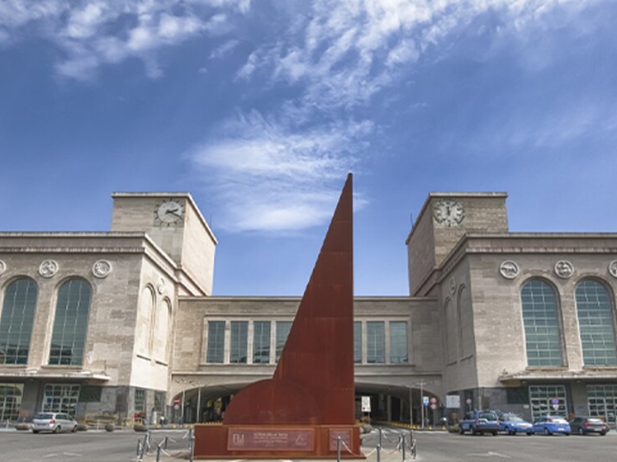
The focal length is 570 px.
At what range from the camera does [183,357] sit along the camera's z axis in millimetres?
56103

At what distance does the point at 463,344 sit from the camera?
48.1m

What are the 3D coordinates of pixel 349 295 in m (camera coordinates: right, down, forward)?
(1.47, 2.31, 20.41)

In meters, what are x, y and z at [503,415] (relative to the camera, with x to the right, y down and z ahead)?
(12.70, 12.03, 37.18)

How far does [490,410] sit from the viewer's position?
39.5m

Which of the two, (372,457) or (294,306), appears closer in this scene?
(372,457)

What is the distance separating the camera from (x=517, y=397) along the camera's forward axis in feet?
140

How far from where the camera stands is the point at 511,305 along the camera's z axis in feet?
147

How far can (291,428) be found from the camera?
18.7 m

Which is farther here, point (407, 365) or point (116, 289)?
point (407, 365)

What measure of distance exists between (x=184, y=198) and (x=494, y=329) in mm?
36049

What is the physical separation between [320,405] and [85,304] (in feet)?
108

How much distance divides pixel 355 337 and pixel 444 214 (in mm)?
17135

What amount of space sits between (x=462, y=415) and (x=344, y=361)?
1255 inches

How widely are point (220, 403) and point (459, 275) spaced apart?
37.1 meters

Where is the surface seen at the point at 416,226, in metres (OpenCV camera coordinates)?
(13.43, -0.56, 70.92)

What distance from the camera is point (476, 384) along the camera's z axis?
43425mm

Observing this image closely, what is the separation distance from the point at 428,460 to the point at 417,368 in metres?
37.2

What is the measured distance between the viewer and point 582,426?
116 feet

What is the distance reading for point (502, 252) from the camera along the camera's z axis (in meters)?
45.8

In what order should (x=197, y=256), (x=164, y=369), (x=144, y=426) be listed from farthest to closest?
1. (x=197, y=256)
2. (x=164, y=369)
3. (x=144, y=426)

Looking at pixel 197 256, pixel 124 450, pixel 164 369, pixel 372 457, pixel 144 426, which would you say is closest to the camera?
pixel 372 457

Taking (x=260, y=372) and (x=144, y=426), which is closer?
(x=144, y=426)
